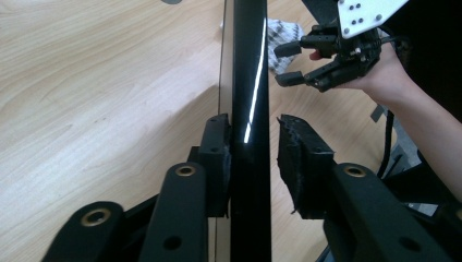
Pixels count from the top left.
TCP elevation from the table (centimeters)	26
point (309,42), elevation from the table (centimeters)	10
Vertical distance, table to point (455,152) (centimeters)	16
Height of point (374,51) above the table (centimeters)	17
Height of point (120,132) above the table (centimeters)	0
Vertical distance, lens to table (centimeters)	36
